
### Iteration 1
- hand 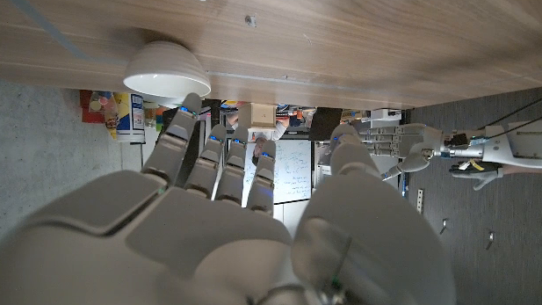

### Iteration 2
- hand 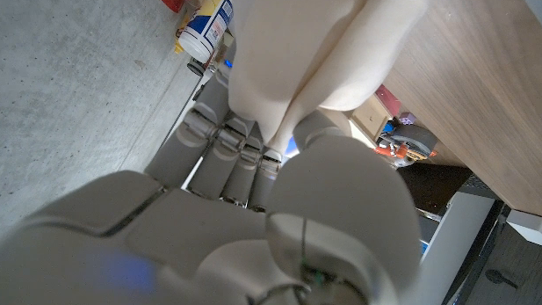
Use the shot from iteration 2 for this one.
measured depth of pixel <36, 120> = 48.5 centimeters.
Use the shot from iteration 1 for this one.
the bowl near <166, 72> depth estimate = 28.6 centimeters.
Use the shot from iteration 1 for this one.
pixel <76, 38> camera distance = 30.1 centimeters.
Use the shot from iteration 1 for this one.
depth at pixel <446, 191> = 188.1 centimeters.
